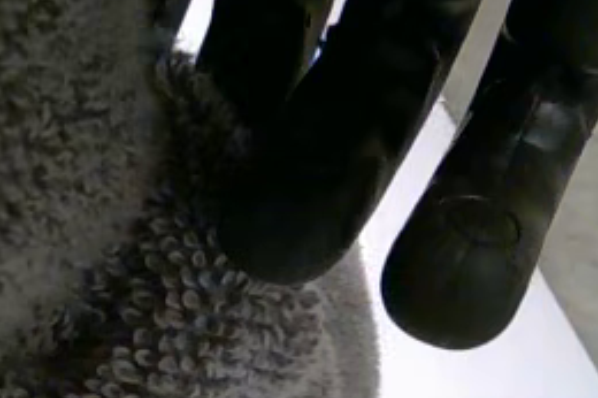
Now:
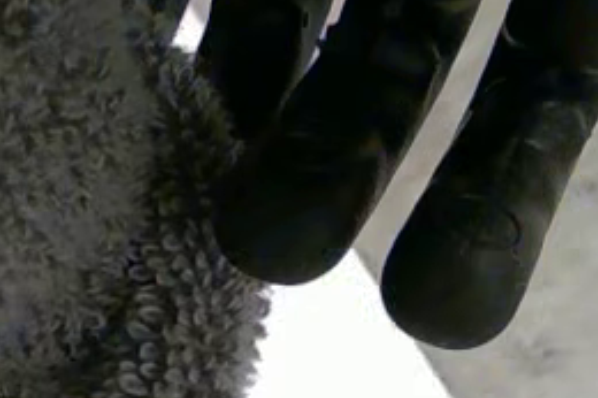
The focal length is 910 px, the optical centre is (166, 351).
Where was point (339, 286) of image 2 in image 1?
hidden
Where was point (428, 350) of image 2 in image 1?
hidden
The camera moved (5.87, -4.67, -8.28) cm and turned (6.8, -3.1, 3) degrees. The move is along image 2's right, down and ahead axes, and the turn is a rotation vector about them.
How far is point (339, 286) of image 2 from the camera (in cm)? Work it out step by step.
Same point in image 1: hidden, so can't triangulate
Estimated depth ≈ 68.0 cm
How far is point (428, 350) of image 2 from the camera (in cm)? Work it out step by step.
Same point in image 1: hidden, so can't triangulate
Estimated depth ≈ 69.7 cm
